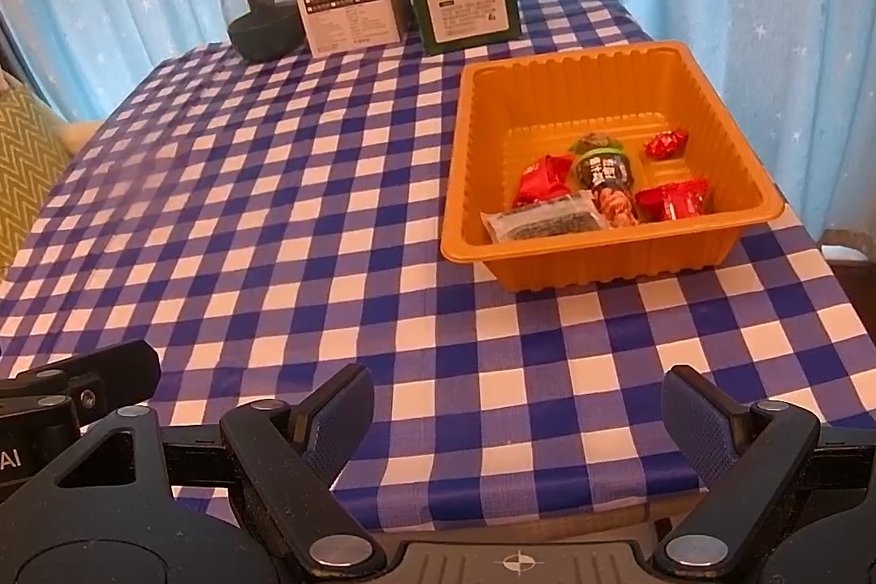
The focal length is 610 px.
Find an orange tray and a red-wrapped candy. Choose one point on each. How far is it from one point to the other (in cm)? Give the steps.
Orange tray: at (521, 109), depth ≈ 58.3 cm
Red-wrapped candy: at (671, 142), depth ≈ 51.2 cm
Offset across the image ≈ 13.5 cm
Depth offset = 58.3 - 51.2 = 7.1 cm
Total distance = √(offset across the image² + depth offset²) = √(13.5² + 7.1²) = 15.3 cm
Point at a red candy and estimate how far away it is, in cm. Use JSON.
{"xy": [544, 179], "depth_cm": 48.2}
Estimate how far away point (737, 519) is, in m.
0.061
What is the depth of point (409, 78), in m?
0.715
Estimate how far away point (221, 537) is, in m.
0.054
